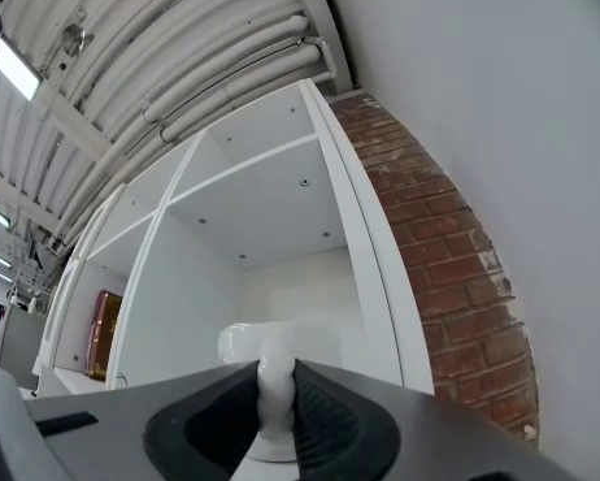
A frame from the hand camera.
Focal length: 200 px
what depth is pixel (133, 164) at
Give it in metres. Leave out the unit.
1.079
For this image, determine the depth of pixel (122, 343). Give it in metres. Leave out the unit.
0.155
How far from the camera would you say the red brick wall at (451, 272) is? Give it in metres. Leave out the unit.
0.371
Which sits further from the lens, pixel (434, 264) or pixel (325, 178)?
pixel (434, 264)
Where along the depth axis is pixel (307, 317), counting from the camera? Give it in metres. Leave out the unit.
0.354
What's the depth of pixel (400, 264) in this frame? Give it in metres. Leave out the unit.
0.117
